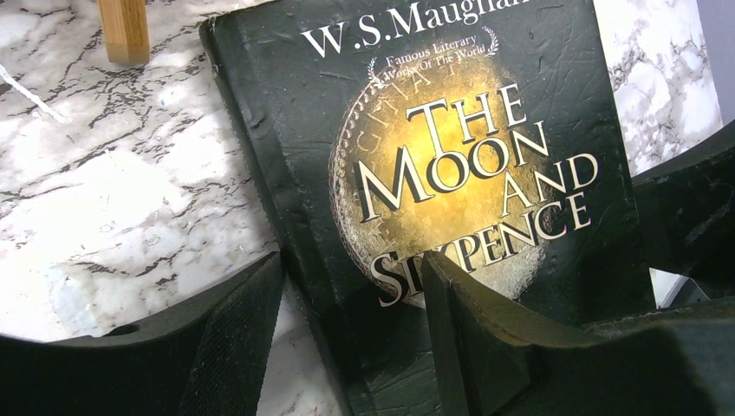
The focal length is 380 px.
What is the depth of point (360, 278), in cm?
14.5
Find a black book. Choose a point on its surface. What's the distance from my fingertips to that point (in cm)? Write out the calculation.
Where the fingertips would meet: at (352, 259), depth ≈ 14.9 cm
Black book: at (422, 110), depth ≈ 14.5 cm
Ahead = object depth − fingertip depth = 14.5 − 14.9 = -0.4 cm
Right of the fingertips ≈ 2.7 cm
Down from the fingertips ≈ -5.8 cm
Distance = √(ahead² + right² + down²) = √((-0.4)² + 2.7² + (-5.8)²) = 6.4 cm
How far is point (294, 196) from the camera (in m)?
0.138
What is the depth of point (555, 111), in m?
0.156
